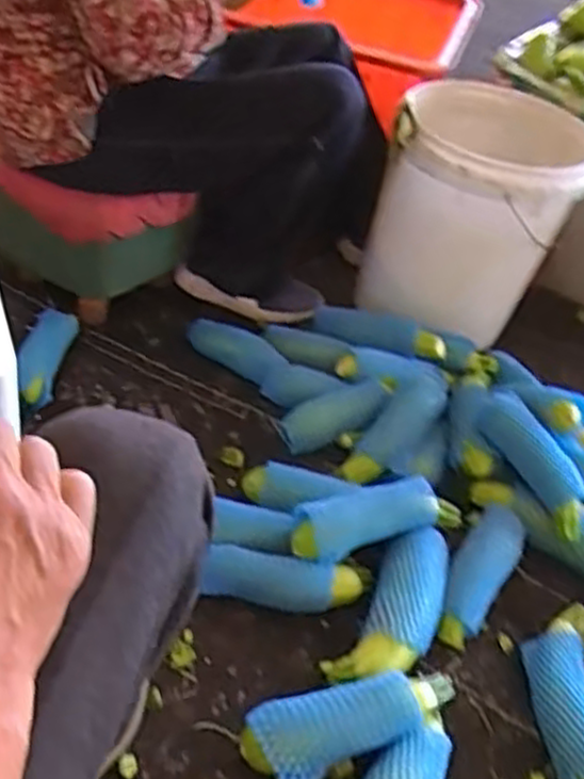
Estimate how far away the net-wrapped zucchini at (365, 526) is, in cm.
104.6
